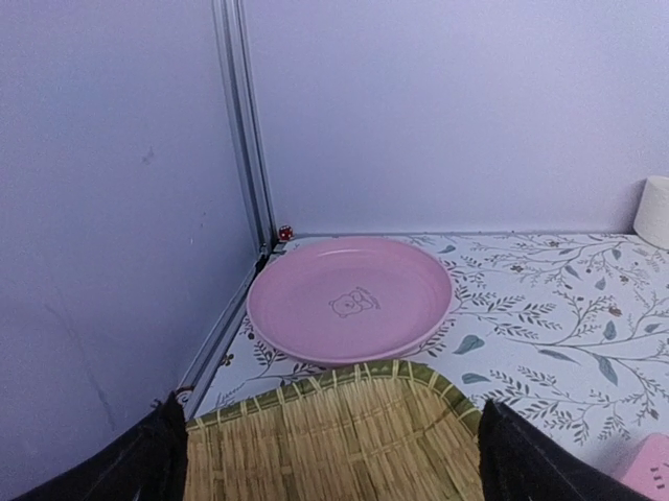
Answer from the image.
I'd like the distance from the camera to the spot at pixel (537,366).
A: 0.251m
B: 0.411m
A
In the actual world, the spot at pixel (319,195) is how far from the spot at pixel (392,105)?
A: 0.104m
B: 0.166m
B
What's the range from the camera to the spot at pixel (619,192)?
A: 0.419m
B: 0.211m
C: 0.053m
D: 0.106m
A
As seen in the photo, which lies farther from the camera: the spot at pixel (511,30) or the spot at pixel (625,357)?
A: the spot at pixel (625,357)
B: the spot at pixel (511,30)
B
What's the z-distance of the spot at pixel (319,195) from the camera?
A: 0.513m
B: 0.838m
C: 0.313m
D: 1.371m
A
Guess how far the spot at pixel (392,105) is from the lens.
A: 1.524m
B: 0.814m
C: 0.434m
D: 2.856m
C
